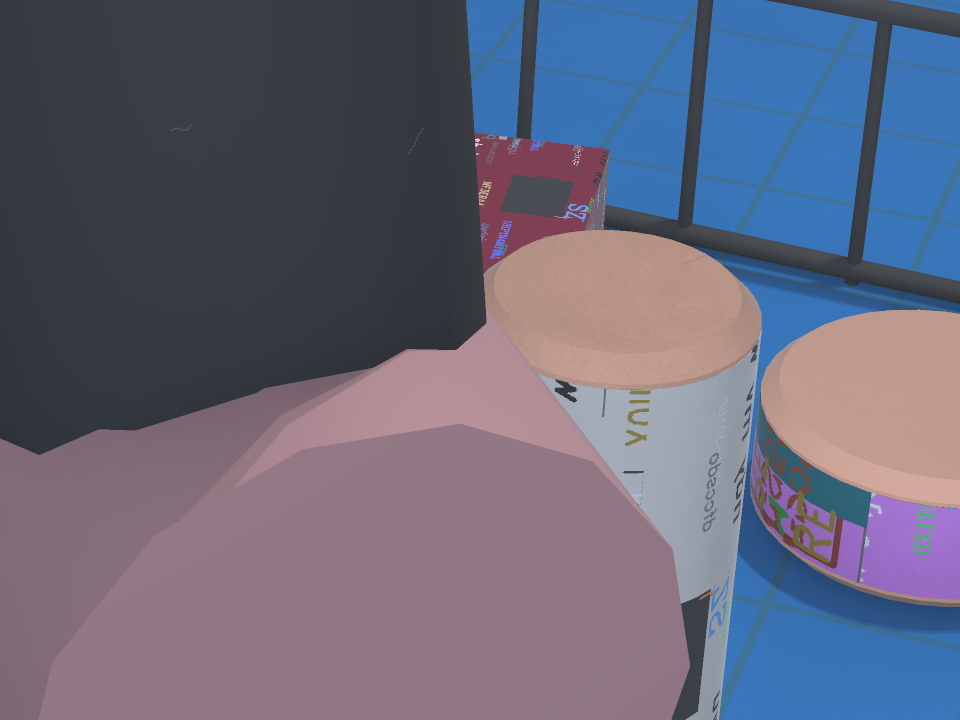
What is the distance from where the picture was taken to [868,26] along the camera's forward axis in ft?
3.188

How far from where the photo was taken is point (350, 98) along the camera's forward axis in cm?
34.6

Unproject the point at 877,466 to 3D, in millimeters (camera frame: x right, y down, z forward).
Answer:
(90, 24, 680)

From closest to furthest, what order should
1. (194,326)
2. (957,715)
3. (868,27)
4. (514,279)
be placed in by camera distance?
(194,326), (514,279), (957,715), (868,27)

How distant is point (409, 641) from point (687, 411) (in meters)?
0.166

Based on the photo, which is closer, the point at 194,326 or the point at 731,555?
the point at 194,326

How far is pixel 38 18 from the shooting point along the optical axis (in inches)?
13.23

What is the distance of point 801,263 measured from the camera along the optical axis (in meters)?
0.824

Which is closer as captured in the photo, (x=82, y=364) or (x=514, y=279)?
(x=82, y=364)

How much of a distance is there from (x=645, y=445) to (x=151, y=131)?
0.203 meters

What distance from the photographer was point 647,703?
0.391 m

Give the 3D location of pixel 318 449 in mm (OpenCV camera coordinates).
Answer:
(-19, 10, 351)

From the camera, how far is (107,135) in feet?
1.121

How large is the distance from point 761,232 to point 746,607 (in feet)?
0.600

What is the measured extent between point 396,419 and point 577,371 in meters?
0.169

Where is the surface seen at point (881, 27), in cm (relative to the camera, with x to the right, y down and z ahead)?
(10.5, -8.7, 78.4)

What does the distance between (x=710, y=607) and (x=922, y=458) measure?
14.0 cm

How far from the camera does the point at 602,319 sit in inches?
21.00

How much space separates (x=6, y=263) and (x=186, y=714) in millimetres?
59

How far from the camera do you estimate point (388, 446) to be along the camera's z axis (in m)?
0.354

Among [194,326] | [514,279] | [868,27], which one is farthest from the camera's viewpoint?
[868,27]

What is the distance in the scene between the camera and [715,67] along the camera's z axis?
94.0cm
